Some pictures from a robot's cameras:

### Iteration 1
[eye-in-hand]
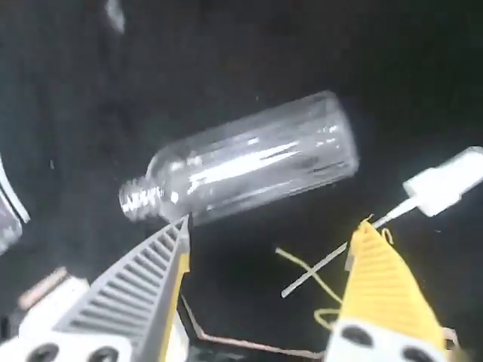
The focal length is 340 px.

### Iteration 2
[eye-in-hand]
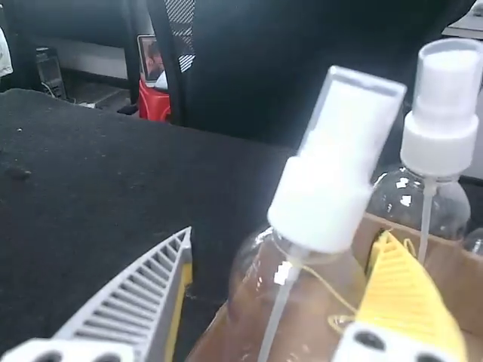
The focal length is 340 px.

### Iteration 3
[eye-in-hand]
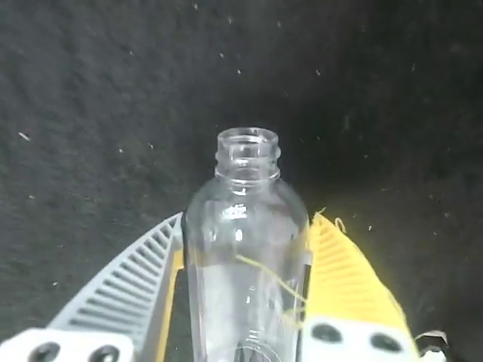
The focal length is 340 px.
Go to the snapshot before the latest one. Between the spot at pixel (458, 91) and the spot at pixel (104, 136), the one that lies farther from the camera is the spot at pixel (104, 136).
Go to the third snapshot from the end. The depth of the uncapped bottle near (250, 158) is 19 cm.
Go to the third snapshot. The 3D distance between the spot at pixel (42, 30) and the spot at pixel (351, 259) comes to 12 cm.
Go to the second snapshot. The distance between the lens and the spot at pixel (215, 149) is 38 cm.
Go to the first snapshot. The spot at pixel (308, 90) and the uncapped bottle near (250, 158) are 5 cm apart.
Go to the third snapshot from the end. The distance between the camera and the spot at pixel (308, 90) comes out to 18 cm.
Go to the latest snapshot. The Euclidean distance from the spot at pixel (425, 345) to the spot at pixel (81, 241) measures 19 cm.
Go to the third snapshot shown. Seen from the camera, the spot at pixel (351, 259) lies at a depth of 10 cm.
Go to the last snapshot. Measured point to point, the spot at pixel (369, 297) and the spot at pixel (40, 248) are 13 cm apart.
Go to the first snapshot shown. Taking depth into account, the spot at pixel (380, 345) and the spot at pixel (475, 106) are 16 cm apart.
